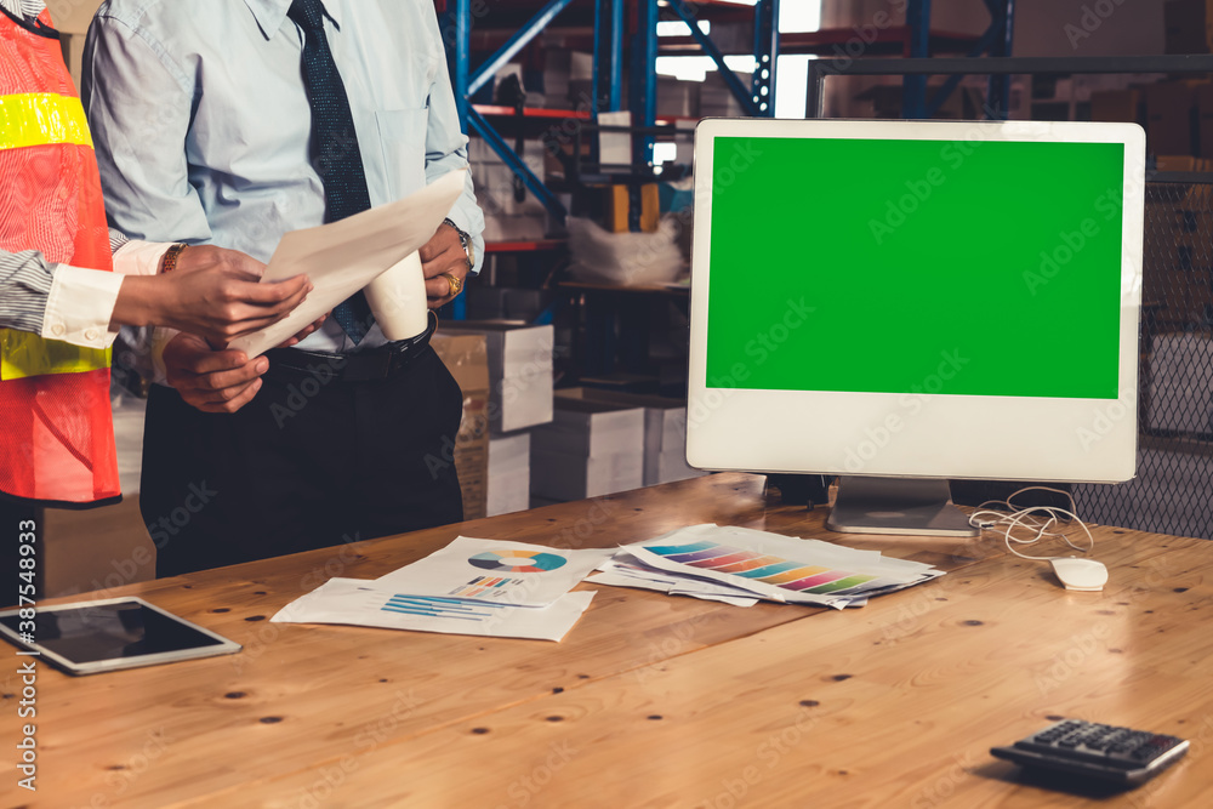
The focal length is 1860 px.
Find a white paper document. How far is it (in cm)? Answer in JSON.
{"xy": [430, 613], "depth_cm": 181.8}
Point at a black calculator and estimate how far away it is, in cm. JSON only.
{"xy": [1097, 751], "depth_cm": 149.8}
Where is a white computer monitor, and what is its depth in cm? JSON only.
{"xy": [916, 308], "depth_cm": 215.8}
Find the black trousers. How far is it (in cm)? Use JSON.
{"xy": [300, 465], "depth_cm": 227.3}
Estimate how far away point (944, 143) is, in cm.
214.7
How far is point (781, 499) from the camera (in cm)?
235.8
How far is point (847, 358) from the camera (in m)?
2.159
